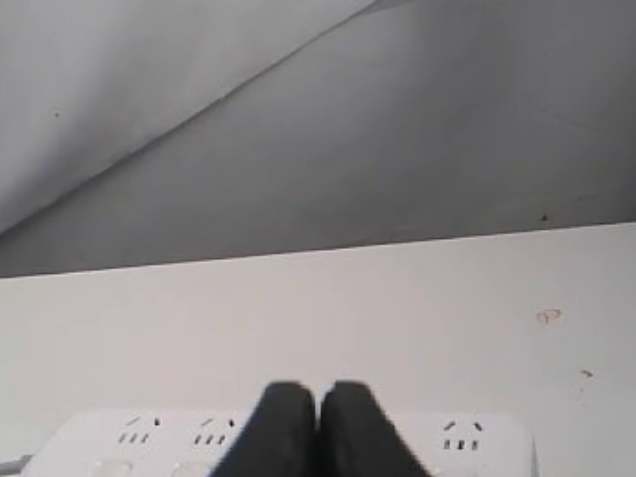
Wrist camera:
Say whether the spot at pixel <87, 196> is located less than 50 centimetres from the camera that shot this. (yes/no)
no
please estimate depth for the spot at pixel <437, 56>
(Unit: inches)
~34.9 inches
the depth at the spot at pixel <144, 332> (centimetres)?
~62.9 centimetres
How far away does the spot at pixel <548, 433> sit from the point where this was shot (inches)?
~18.1 inches
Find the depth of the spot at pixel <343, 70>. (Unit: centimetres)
~90.3 centimetres
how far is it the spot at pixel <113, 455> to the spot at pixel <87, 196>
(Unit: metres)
~0.583 metres
